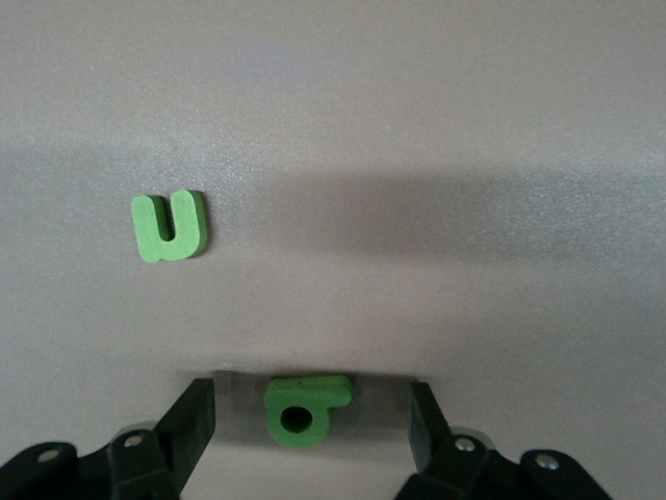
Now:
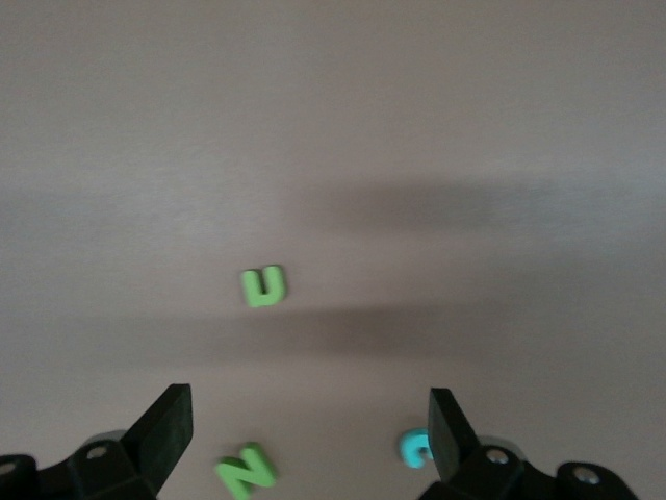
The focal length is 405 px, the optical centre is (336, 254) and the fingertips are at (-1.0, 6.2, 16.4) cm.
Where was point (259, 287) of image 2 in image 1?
[162, 228]
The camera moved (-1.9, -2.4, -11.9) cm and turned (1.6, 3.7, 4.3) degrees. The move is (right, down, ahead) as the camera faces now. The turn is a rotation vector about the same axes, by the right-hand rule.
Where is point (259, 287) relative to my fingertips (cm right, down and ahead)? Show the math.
Same point in image 1: (162, 228)
Lens distortion: small
Corrected for the turn = (162, 228) rotated by (-1.6, -3.7, -4.3) degrees = (129, 253)
Parallax in x = 129 - 259 = -130 px
Pixels from centre = 129 - 336 = -207 px
Depth = (focal length * move right - pixels from centre * move ahead) / parallax = (405 * (-1.9) - (-207) * (-11.9)) / (-130) = (-769.5 - 2463.3) / (-130) = -3232.8 / (-130) = 24.9 cm
Right of the camera = (x - centre x) * depth / focal length = (259 - 336) * 24.9 / 405 = -4.7 cm
Down from the camera = (y - centre y) * depth / focal length = (287 - 254) * 24.9 / 405 = 2.0 cm
From the fingertips = (right, down, depth) - fingertips = (-4.7, 2.0, 24.9) - (-1.0, 6.2, 16.4) = (-3.7, -4.2, 8.5) cm
If I closed now, would that point be between the fingertips? no
